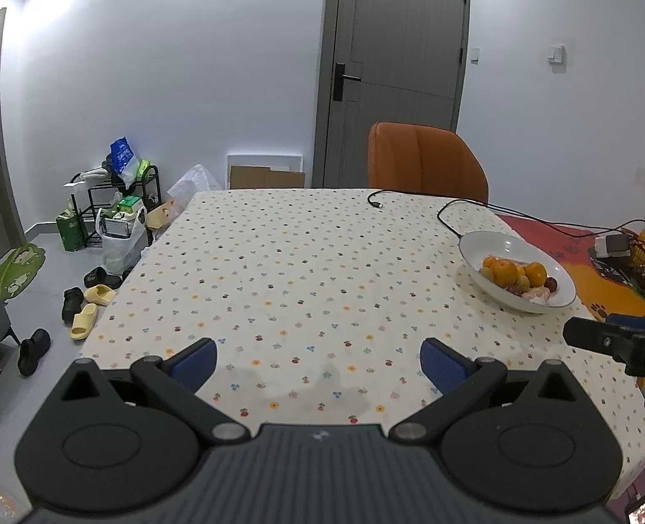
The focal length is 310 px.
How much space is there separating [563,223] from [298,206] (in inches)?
26.67

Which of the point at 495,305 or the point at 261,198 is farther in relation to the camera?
the point at 261,198

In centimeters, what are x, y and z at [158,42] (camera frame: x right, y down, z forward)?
(-96.9, -131.2, 131.3)

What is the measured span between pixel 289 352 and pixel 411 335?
131 mm

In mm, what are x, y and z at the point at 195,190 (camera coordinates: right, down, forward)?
(-712, -408, 1621)

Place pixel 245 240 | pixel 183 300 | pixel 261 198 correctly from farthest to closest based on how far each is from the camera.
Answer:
pixel 261 198 → pixel 245 240 → pixel 183 300

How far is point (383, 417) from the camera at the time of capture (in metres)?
0.233

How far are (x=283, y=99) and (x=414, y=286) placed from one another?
159.7 centimetres

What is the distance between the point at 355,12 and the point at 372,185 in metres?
1.385

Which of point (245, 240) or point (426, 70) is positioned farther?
point (426, 70)

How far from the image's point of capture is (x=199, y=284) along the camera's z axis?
36.8 cm

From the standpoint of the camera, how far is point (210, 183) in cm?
165.7

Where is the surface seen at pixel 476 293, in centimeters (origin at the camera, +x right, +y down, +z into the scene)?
(21.4, 4.3, 39.5)

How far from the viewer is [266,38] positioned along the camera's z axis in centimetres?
140.8

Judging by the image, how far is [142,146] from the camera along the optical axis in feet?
5.406

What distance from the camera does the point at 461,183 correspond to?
35.48 inches

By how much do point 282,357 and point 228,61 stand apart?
178.2cm

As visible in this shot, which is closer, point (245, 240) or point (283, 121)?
point (245, 240)

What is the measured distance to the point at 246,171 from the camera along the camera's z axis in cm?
176.1

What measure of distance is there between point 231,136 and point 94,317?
1275 millimetres

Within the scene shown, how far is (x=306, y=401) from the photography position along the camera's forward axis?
244 mm

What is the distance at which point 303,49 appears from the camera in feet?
4.806

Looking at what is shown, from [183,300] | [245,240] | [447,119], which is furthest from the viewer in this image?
[447,119]
